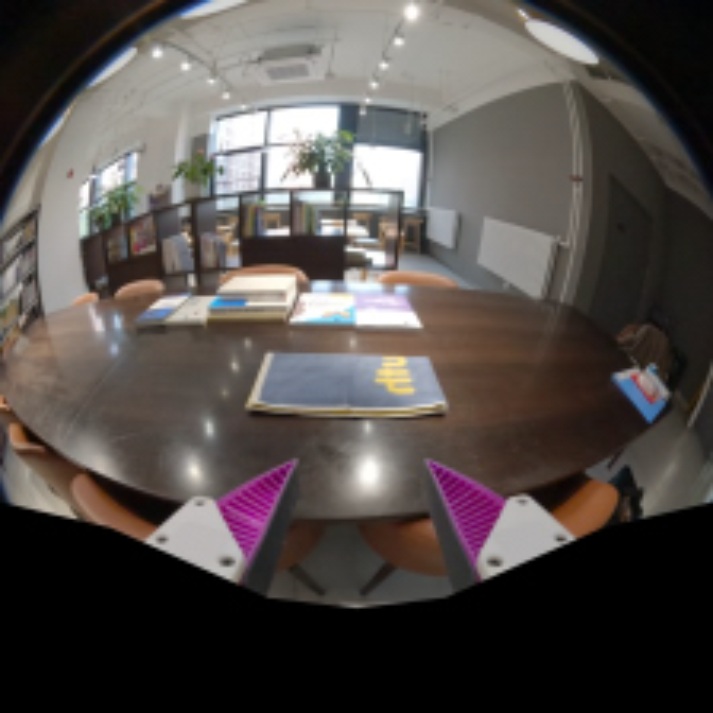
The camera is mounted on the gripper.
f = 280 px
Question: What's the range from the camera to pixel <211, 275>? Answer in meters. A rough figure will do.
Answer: Maybe 1.95 meters.

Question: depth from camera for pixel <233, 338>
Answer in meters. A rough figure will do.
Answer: Its depth is about 0.69 meters.

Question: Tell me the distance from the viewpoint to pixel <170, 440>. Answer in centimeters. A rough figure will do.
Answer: Roughly 39 centimeters from the viewpoint.

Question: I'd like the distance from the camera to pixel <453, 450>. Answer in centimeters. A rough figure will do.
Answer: 42 centimeters or so.

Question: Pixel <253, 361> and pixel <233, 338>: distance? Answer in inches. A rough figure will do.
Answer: I'd say 5 inches.

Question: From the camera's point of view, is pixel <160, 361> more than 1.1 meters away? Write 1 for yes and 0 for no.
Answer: 0

